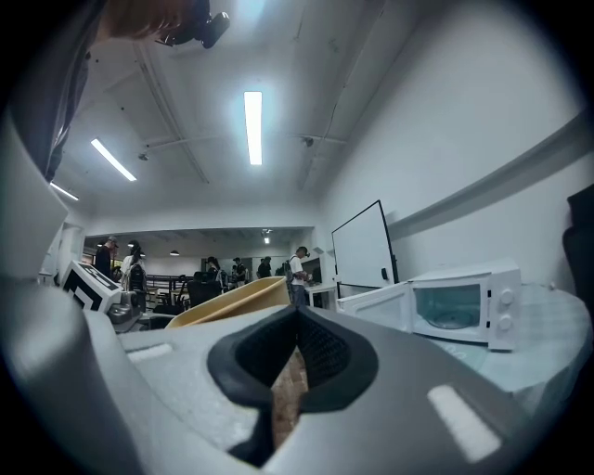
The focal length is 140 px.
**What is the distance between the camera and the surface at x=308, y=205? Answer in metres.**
I'd say 3.495 m.

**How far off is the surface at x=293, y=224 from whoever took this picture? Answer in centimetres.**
Maybe 329.4 cm.

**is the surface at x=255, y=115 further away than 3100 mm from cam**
No.

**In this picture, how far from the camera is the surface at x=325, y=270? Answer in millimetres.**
The depth is 3268 mm.

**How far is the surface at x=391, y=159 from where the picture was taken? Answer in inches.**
Around 49.8 in.

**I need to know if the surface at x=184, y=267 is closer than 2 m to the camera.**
No.

